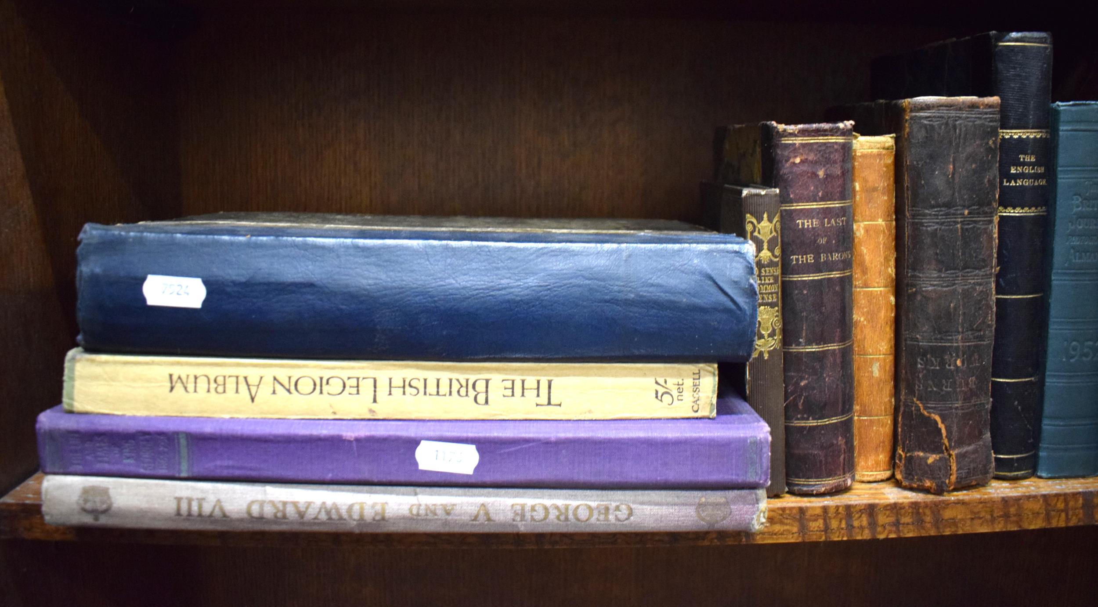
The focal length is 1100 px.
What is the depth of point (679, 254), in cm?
41.8
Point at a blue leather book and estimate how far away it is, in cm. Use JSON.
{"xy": [417, 290], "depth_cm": 41.3}
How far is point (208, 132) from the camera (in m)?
0.58
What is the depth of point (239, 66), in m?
0.57
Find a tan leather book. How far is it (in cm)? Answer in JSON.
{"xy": [873, 303], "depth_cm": 46.4}
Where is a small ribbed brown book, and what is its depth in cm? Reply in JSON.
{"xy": [944, 284], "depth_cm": 45.0}
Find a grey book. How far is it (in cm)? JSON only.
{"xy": [393, 507], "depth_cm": 42.0}
